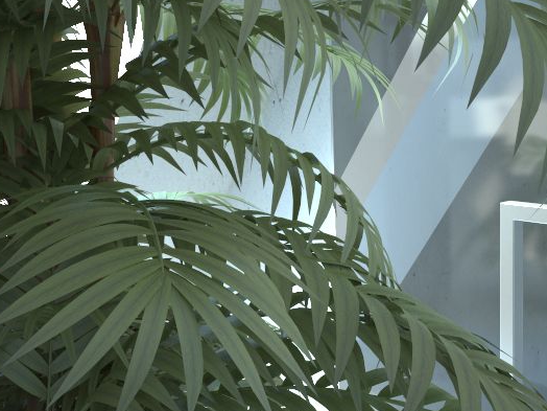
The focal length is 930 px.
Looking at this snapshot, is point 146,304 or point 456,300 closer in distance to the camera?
point 146,304

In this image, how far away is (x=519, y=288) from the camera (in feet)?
5.71

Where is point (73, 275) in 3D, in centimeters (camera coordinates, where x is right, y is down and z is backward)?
(-10, 4, -46)

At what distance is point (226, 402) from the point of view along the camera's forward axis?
707mm

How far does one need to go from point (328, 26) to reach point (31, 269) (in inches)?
12.3

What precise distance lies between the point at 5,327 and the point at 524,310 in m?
1.42

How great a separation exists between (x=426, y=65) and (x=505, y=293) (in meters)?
0.53

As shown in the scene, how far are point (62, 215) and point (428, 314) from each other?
293 mm

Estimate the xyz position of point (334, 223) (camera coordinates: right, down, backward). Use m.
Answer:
(0.15, 0.04, -2.27)

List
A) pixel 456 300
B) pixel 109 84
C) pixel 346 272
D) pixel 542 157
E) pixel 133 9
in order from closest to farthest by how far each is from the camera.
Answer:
pixel 133 9 < pixel 346 272 < pixel 109 84 < pixel 542 157 < pixel 456 300

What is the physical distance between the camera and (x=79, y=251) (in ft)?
1.56

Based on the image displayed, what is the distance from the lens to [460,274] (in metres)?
1.99

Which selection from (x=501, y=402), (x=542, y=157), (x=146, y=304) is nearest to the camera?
(x=146, y=304)

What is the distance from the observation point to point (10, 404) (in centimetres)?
84

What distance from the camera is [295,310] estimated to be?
700 mm

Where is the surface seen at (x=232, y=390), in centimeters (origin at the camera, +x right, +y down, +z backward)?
(-3, 13, -66)

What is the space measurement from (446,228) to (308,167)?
4.26 feet

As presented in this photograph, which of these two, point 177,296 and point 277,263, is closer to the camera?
point 177,296

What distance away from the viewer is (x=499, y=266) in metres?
1.91

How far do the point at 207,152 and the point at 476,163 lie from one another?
114 centimetres

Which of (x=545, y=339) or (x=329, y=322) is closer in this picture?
(x=329, y=322)

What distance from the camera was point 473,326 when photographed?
1979mm

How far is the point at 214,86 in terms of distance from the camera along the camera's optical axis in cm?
66
